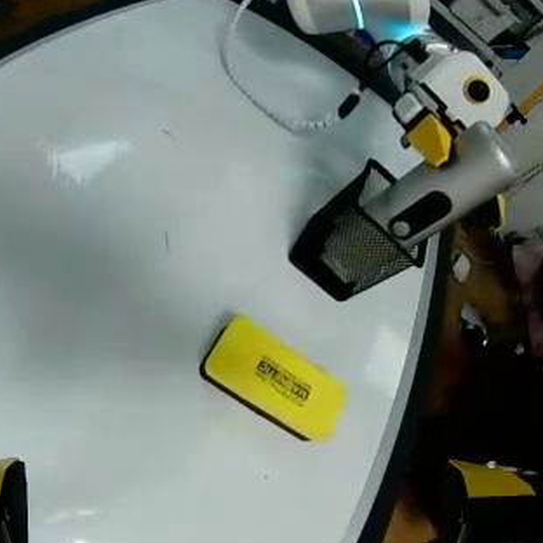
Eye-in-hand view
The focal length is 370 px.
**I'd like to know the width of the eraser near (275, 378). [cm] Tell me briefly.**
Maybe 5.5 centimeters.

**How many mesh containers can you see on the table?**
Just one

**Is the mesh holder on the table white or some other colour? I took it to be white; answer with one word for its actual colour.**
Black

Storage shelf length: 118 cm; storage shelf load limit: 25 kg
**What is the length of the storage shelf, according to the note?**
118 cm

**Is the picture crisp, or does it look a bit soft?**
The picture looks a bit soft and lacks fine detail.

